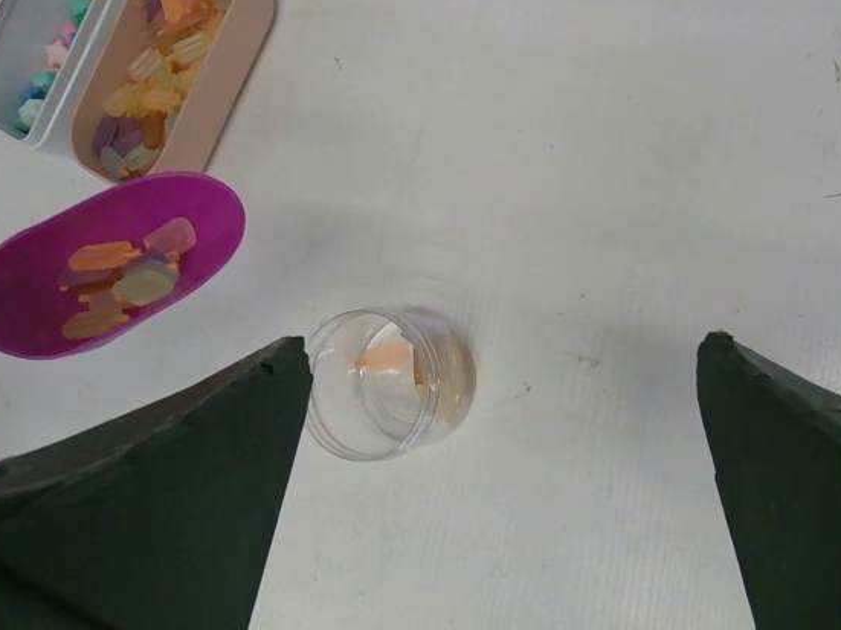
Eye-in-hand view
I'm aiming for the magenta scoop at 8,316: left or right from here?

Left.

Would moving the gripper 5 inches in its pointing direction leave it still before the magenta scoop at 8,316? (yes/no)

No.

